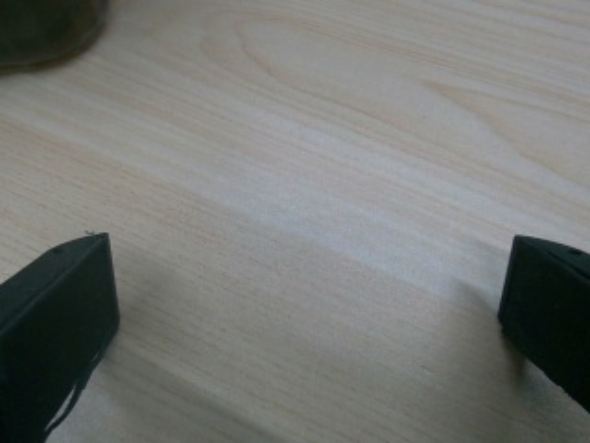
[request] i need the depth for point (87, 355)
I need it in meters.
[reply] Estimated at 0.072 m.
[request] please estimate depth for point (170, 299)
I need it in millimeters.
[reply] Close to 101 mm.
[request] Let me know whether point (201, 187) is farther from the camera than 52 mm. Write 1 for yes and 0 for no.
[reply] 1
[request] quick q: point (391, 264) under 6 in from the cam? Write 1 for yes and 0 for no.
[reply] 1
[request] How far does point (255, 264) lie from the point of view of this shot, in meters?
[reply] The camera is 0.106 m from point (255, 264).
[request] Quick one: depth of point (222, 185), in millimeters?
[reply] That's 117 mm.
